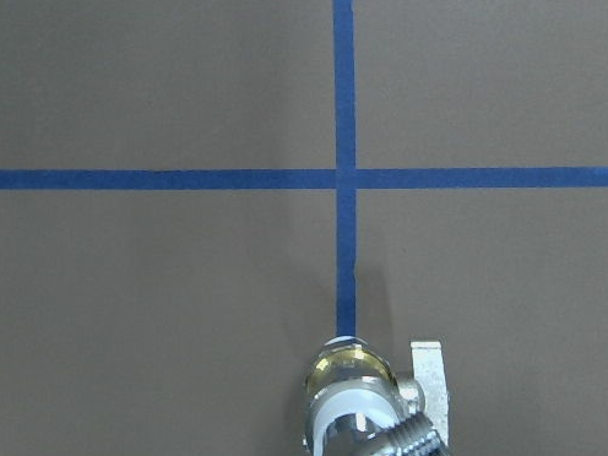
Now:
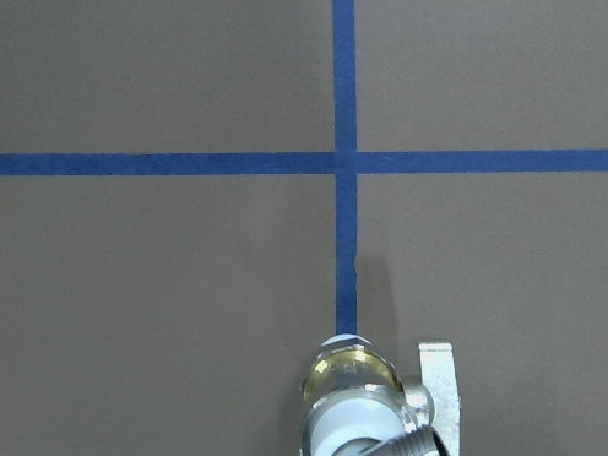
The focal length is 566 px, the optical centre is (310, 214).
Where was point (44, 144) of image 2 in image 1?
[72, 161]
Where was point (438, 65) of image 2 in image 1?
[429, 91]
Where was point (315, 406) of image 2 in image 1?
[317, 396]
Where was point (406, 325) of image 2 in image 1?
[401, 327]
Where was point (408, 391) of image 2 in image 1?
[402, 385]
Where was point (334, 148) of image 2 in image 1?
[335, 166]
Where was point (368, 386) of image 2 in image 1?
[365, 378]
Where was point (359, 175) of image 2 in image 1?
[358, 190]
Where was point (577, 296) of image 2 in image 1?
[558, 301]
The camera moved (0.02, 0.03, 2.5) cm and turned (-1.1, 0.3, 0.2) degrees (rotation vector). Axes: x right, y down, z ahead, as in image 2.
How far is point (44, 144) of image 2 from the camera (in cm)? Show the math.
Match in image 1: (72, 161)
Lens distortion: small
With the camera's turn undone = (72, 161) rotated by (1.1, -0.3, -0.2) degrees = (68, 151)
Shift in x = 68 − 44 = 24 px
Pixels from centre = 68 − 310 = -242 px
Depth = (focal length × move right − pixels from centre × move ahead) / shift = (566 × 0.02 − (-242) × 2.5) / 24 = (11.32 − (-605)) / 24 = 616.32 / 24 = 25.7 cm
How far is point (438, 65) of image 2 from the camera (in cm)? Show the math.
Match in image 1: (429, 91)
Lens distortion: small
With the camera's turn undone = (429, 91) rotated by (1.1, -0.3, -0.2) degrees = (426, 79)
Shift in y = 79 − 65 = 14 px
Pixels from centre = 79 − 214 = -135 px
Depth = (focal length × move down − pixels from centre × move ahead) / shift = (566 × 0.03 − (-135) × 2.5) / 14 = (16.98 − (-337.5)) / 14 = 354.48 / 14 = 25.3 cm
